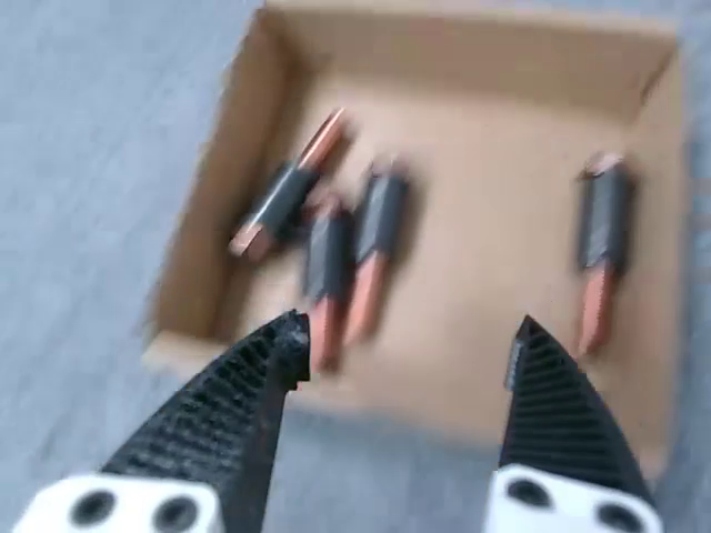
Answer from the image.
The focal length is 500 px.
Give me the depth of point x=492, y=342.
178mm

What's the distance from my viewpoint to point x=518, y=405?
98mm

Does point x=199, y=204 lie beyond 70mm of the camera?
yes

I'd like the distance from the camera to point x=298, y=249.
203mm

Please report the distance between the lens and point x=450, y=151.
206mm

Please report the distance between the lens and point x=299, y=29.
207mm

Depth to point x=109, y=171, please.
226mm

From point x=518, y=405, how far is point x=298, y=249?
122mm

